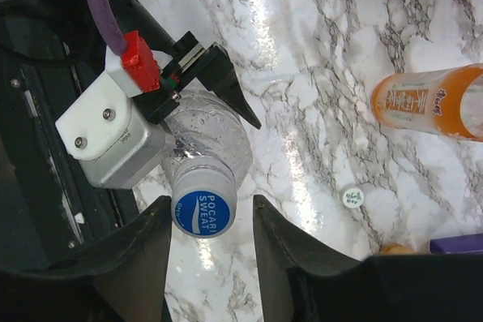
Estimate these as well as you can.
If the orange bottle at (426, 103) had been mistakenly moved to exactly where the blue cap at (203, 210) is, which way would it need to go back in the image, right or left?
[A] left
[B] right
-> [B] right
Reading the photo row by row from the bottom, which of the orange bottle at (426, 103) or the blue cap at (203, 210) would you reach first?
[A] the orange bottle
[B] the blue cap
-> [B] the blue cap
If a gripper meant to grasp the rightmost of the blue cap at (203, 210) or the orange bottle at (426, 103) in the image slipped onto the other one, which did it end up grasping?
[A] the orange bottle
[B] the blue cap
-> [B] the blue cap
